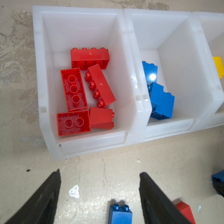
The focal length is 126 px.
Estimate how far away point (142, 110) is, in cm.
15.4
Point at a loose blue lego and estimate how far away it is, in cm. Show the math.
Position in the image: (120, 214)
Edge pixels: (109, 213), (132, 213)
Size in pixels = 132 - 109 = 23 px
Physical size ~ 3.5 cm
Depth = focal length * physical size / size in pixels = 126 * 3.5 / 23 = 19.2 cm
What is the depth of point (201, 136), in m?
0.256
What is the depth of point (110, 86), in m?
0.228
